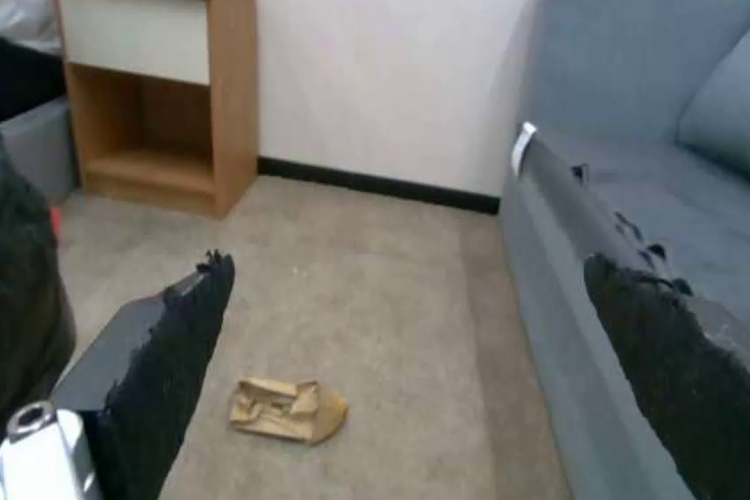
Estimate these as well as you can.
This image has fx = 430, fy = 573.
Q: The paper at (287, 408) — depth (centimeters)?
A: Around 67.5 cm
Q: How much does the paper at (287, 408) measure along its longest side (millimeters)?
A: Around 178 mm
